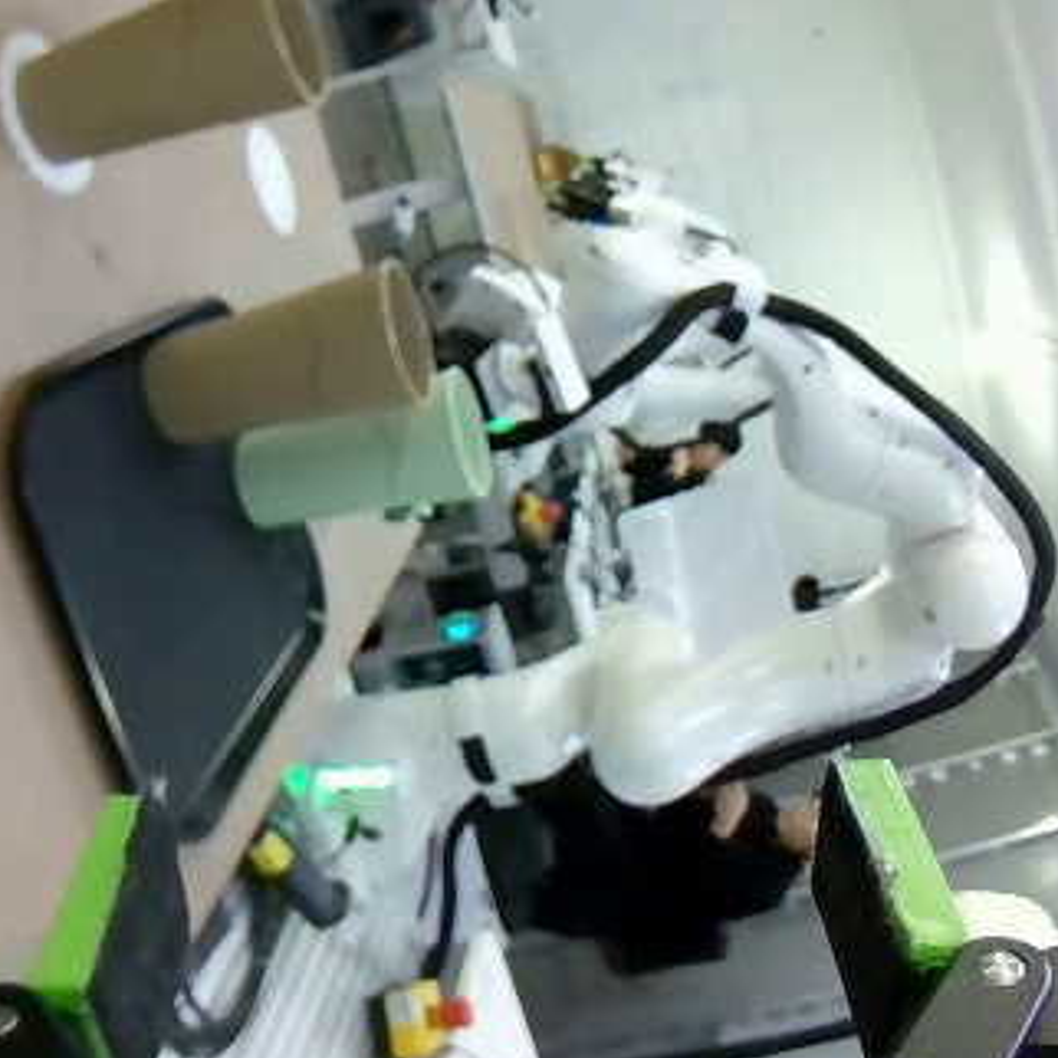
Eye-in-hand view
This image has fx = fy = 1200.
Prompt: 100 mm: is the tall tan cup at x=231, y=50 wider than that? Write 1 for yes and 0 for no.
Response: 0

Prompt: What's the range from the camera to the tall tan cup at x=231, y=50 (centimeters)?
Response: About 59.0 cm

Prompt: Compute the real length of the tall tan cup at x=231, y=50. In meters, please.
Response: About 0.171 m

